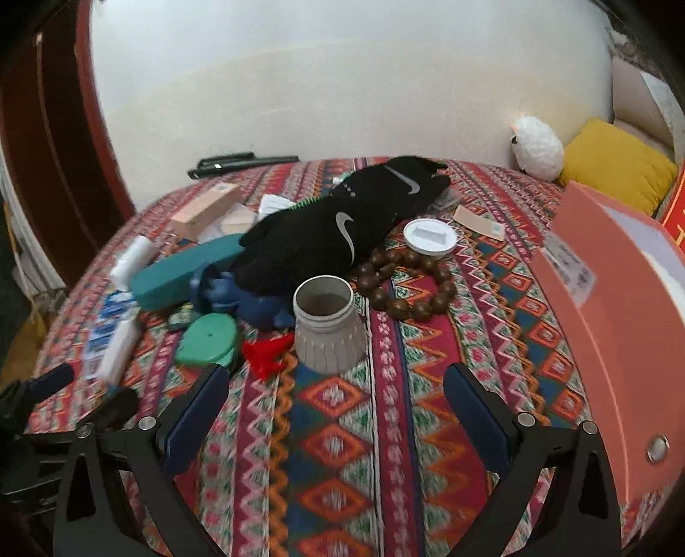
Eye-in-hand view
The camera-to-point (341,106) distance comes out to 21.7 inches.
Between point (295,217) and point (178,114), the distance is 25.3 inches.
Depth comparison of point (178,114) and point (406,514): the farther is point (178,114).
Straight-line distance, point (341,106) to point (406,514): 29.6 inches.
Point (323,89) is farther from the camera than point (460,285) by 9.3 inches.
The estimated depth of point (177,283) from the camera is 10.4 inches.
